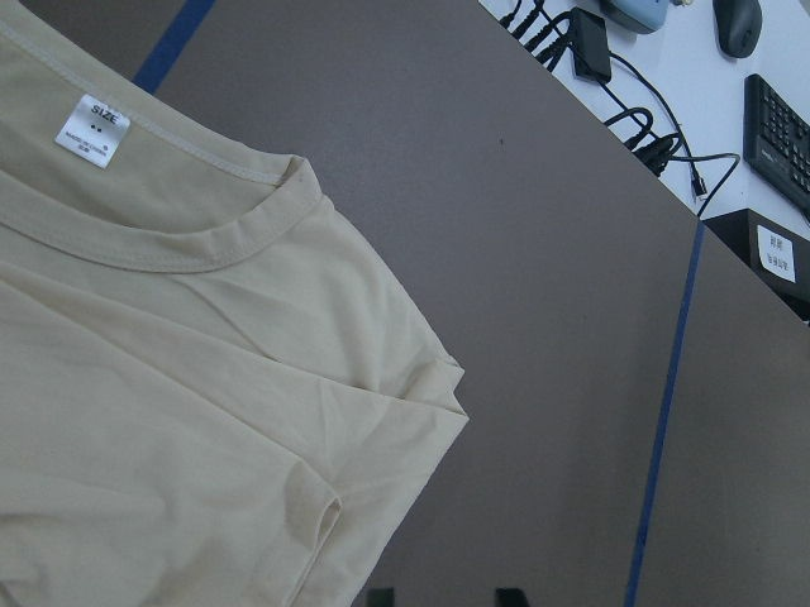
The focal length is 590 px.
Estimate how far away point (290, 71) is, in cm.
30.3
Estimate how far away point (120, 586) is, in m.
0.224
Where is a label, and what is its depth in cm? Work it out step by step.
Position in the image: (94, 132)
Edge pixels: (79, 155), (107, 105)
Apparent size = √((107 - 79)² + (155 - 105)²) = 57 px
Actual size ≈ 2.5 cm
Distance = focal length · actual size / apparent size = 590 · 2.5 / 57 = 25.9 cm
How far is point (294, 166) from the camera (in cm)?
29.3
